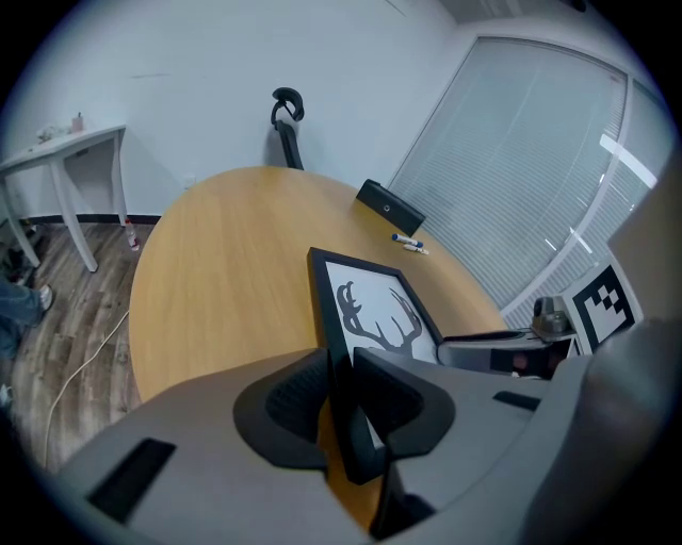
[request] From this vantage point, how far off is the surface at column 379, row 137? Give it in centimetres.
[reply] 109.3 centimeters
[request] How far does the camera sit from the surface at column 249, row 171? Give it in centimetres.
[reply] 34.3 centimeters
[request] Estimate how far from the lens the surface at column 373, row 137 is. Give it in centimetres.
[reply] 108.6 centimeters
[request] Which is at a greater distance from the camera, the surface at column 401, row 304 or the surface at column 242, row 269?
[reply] the surface at column 401, row 304
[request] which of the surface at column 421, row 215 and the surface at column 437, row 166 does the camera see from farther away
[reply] the surface at column 437, row 166
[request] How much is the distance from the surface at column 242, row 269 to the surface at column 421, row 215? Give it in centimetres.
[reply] 54.3 centimeters
